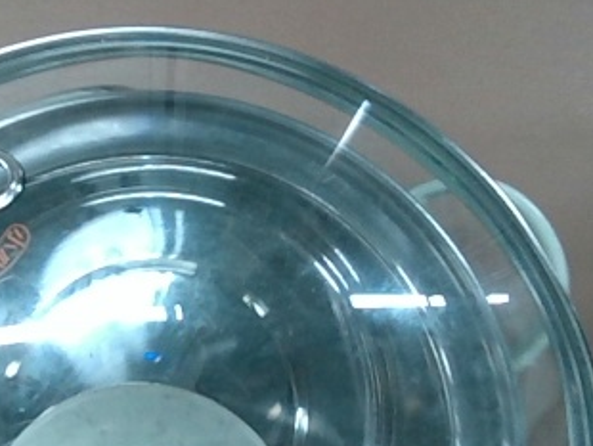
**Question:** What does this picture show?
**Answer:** A close view from above of a round clear glass lid with a pale knob, resting on a pot with a light-coloured handle on a brownish surface.

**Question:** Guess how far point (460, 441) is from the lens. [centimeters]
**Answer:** roughly 18.3 cm

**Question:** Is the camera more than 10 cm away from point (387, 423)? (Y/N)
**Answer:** Y

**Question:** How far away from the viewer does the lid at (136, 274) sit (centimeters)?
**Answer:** roughly 17.0 cm

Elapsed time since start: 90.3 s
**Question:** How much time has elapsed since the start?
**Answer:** 90.3 seconds

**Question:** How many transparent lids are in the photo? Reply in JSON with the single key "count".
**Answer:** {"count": 1}

